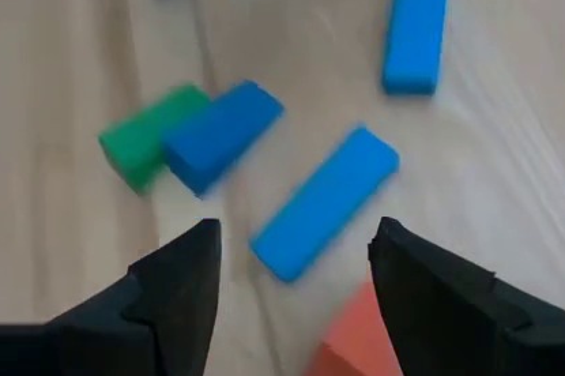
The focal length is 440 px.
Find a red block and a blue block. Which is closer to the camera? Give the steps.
Red block: pixel (353, 375), depth ~ 15.9 cm
Blue block: pixel (341, 185), depth ~ 19.6 cm
Comparison: 15.9 < 19.6
Answer: red block
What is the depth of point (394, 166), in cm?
19.5
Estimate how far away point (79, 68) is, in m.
0.285
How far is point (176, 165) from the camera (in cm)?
22.6
